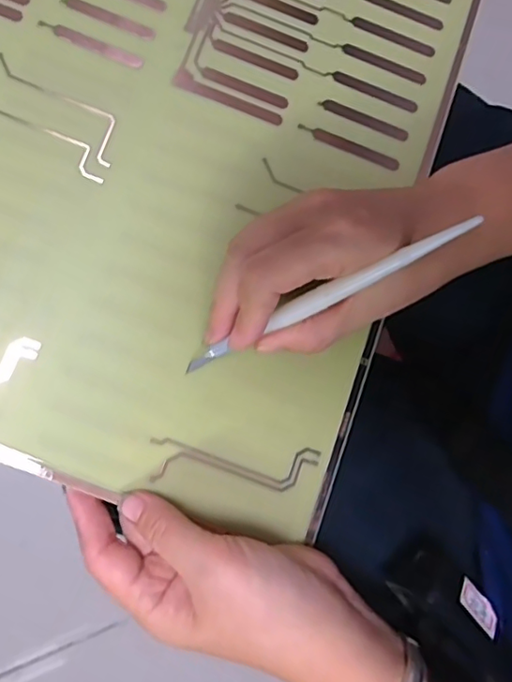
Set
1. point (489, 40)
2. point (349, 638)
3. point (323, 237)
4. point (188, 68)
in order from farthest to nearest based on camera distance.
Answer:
point (489, 40) → point (188, 68) → point (349, 638) → point (323, 237)

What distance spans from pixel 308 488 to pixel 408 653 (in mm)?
78

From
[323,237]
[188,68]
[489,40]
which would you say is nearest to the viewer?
[323,237]

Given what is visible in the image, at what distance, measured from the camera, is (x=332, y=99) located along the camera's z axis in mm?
315

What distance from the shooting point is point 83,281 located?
27.6cm

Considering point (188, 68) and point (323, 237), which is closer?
point (323, 237)

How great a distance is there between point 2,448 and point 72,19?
0.237 metres

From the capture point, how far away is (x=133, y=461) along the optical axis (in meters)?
0.285

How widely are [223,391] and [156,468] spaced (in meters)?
0.053

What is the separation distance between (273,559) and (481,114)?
1.058 feet

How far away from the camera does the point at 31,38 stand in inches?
10.57

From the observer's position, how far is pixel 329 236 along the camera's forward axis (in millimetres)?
240

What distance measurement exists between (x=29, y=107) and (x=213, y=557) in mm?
244

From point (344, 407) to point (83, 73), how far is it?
23.4 cm

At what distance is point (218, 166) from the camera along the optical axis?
0.298m

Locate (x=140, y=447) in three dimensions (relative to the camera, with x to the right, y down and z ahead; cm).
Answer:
(-6.2, 5.3, 28.6)

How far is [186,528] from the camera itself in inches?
10.42

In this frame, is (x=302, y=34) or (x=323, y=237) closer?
(x=323, y=237)

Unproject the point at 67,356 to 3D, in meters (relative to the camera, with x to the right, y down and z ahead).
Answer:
(-0.100, 0.007, 0.276)

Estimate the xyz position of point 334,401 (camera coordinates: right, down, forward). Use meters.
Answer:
(0.038, 0.030, 0.316)

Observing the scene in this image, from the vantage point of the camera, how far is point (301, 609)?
258 mm

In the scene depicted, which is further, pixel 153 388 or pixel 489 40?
pixel 489 40

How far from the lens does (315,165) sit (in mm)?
311
